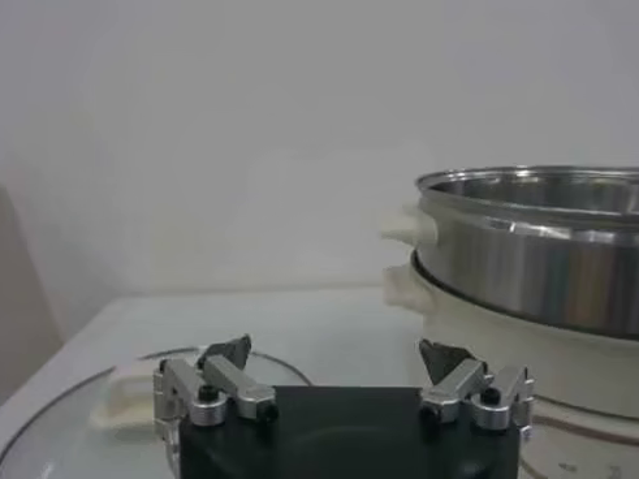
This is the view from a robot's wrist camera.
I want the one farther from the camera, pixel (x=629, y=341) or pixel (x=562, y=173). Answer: Pixel (x=562, y=173)
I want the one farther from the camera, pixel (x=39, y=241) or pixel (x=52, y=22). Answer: Pixel (x=39, y=241)
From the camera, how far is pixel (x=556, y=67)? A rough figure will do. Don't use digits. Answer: Twenty-six inches
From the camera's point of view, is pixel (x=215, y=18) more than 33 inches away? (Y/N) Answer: N
